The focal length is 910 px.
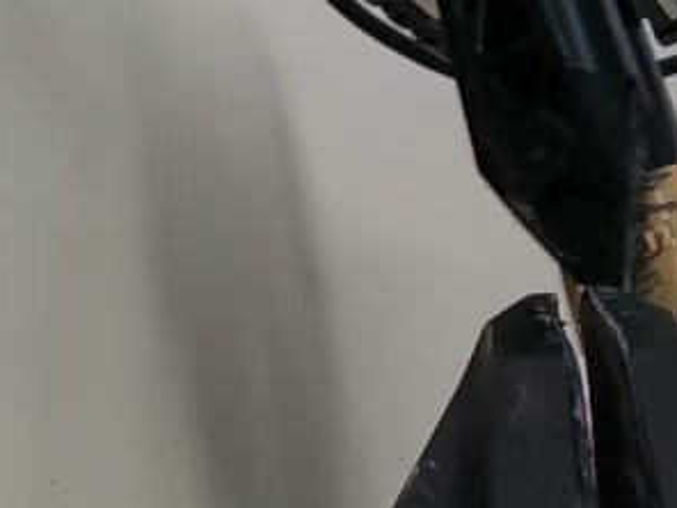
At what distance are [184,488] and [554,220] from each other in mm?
146

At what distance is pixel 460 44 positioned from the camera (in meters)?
0.14

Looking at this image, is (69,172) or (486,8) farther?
(69,172)

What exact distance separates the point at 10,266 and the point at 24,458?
0.173 ft

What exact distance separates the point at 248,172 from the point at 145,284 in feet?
0.23

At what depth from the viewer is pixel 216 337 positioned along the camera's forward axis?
273mm

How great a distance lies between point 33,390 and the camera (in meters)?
0.23

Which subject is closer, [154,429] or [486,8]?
[486,8]

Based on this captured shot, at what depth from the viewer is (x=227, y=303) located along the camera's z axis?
283 millimetres

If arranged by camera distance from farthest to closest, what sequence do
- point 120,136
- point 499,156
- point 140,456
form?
point 120,136
point 140,456
point 499,156

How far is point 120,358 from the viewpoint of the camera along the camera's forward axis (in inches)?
9.82

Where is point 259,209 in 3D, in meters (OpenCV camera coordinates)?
(-0.026, -0.015, 0.314)

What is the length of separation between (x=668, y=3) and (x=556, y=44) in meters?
0.07

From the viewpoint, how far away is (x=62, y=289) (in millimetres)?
252

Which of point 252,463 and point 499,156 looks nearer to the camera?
point 499,156

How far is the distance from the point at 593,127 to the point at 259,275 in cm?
18.4

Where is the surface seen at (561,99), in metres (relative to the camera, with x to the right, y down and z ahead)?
(0.033, -0.023, 0.128)

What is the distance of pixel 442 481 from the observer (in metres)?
0.07

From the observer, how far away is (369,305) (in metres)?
0.32

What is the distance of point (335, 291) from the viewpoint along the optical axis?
31.3cm

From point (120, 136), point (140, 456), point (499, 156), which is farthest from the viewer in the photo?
point (120, 136)

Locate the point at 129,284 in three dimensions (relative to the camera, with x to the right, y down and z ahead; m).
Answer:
(-0.058, 0.009, 0.265)

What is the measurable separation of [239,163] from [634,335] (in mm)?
254
